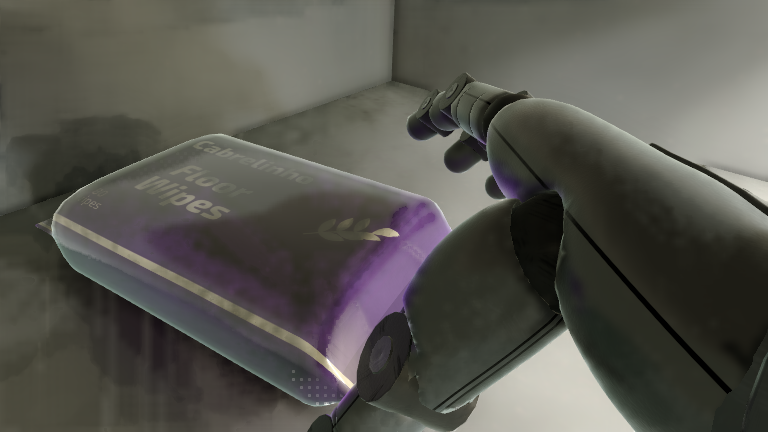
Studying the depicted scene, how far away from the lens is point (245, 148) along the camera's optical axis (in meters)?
0.25

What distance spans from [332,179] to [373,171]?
0.12 metres

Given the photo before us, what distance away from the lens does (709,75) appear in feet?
1.13

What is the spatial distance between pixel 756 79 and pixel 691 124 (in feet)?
0.17

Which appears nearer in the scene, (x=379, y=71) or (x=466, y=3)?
(x=466, y=3)

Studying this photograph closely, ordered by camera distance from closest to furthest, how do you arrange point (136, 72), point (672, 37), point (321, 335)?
1. point (321, 335)
2. point (136, 72)
3. point (672, 37)

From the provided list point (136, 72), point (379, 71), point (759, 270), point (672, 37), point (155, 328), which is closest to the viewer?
point (759, 270)

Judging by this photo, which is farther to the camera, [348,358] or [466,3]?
[466,3]

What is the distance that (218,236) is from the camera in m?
0.18

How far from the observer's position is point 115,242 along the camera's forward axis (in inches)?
7.33

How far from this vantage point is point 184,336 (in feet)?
0.66

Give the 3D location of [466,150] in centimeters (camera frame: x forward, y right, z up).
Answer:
(21.4, 4.0, 3.2)

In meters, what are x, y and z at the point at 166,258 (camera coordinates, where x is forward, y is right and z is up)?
(0.175, -0.086, -0.017)

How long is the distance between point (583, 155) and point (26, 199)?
33.6 cm

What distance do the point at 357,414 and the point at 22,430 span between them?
5.61 inches

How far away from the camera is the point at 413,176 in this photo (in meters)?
0.34

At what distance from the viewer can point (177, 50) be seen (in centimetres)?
32.6

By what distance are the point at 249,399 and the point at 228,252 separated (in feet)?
0.20

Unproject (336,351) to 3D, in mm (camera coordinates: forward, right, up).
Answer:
(151, -16, -46)

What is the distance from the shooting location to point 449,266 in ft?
0.30

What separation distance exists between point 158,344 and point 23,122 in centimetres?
18.0

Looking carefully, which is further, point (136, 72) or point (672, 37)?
point (672, 37)

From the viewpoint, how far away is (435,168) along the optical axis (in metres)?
0.35
